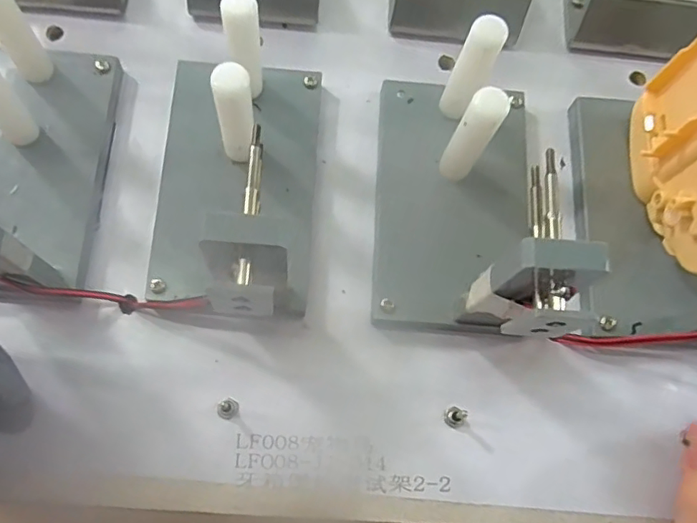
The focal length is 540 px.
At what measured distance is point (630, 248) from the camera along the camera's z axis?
26.0 centimetres

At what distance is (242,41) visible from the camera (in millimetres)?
227

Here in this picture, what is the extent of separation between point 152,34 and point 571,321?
0.24 meters

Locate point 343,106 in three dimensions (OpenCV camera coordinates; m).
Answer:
(-0.003, -0.075, 0.278)

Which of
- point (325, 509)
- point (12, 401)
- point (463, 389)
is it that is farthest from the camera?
point (463, 389)

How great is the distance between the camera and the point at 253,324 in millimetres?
235

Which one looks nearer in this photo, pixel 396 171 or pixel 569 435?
pixel 569 435

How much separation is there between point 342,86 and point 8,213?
16.7cm

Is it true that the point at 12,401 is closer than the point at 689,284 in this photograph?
Yes

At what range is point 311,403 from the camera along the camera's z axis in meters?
0.23

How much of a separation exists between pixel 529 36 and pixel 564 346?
164 mm

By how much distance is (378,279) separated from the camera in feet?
0.81

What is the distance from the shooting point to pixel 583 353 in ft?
0.82

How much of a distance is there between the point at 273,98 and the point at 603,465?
0.22 metres

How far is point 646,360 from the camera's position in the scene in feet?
0.82

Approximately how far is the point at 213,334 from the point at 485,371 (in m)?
0.12

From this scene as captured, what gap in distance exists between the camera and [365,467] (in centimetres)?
22.2

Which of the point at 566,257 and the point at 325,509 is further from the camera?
the point at 325,509

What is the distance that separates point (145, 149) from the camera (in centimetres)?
26.0

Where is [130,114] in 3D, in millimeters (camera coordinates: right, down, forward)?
(-106, -70, 263)

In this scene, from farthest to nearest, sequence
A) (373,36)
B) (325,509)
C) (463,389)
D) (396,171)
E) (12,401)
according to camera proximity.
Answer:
(373,36)
(396,171)
(463,389)
(325,509)
(12,401)

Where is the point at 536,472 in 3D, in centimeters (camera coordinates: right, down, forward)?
(8.0, 9.1, 22.9)

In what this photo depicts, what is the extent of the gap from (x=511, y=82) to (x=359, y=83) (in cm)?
7.8
